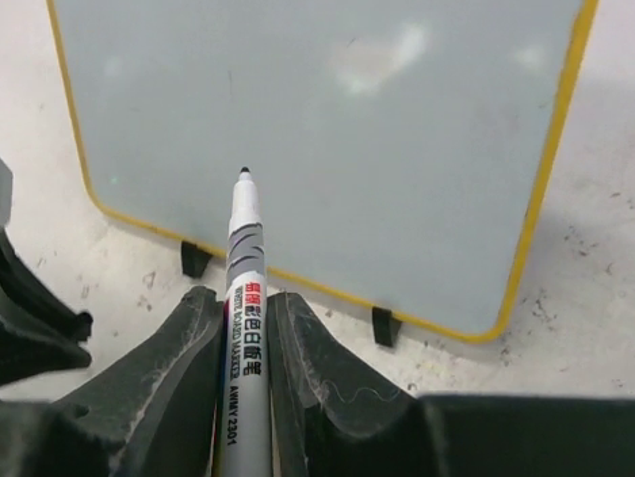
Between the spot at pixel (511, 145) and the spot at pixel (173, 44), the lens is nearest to the spot at pixel (511, 145).
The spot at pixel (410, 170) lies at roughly 340 mm from the camera.
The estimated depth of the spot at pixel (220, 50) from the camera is 355 mm.
